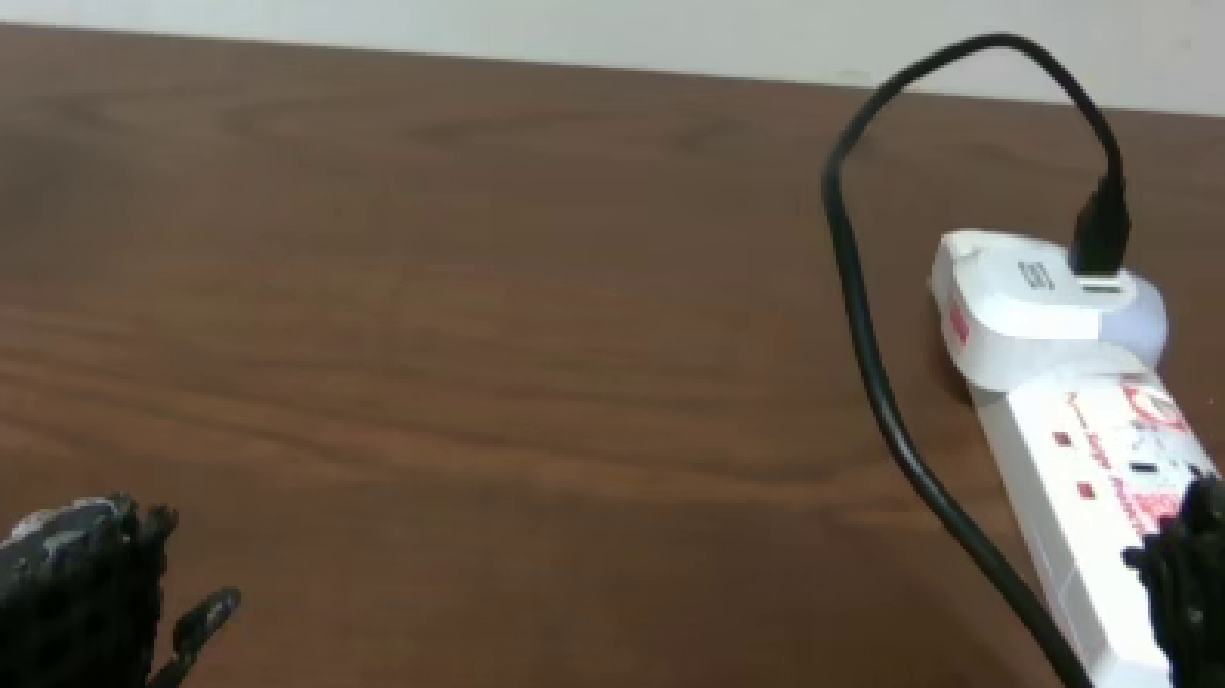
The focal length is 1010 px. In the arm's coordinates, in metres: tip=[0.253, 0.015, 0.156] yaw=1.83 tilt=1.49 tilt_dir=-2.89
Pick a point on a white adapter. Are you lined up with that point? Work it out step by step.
White adapter: pixel (1056, 337)
Where the gripper would land if lowered straight down: below the picture
Offset right in the picture ≈ 0.142 m
Offset up in the picture ≈ 0.204 m
Picture right, in the arm's axes = (cos(yaw), sin(yaw)) = (cos(1.83), sin(1.83)) = (-0.256, 0.967)
Picture up, in the arm's axes = (-sin(yaw), cos(yaw)) = (-0.967, -0.256)
Move = offset right × picture right + offset up × picture up = 0.142 × (-0.256, 0.967) + 0.204 × (-0.967, -0.256) = (-0.234, 0.085) m
Target = tip + move = (0.253, 0.015) + (-0.234, 0.085) = (0.019, 0.100) m
Length of the move = √((-0.234)² + 0.085²) = 0.249 m
Lined up (within 0.02 m)? 0.249 ≥ 0.02, so no
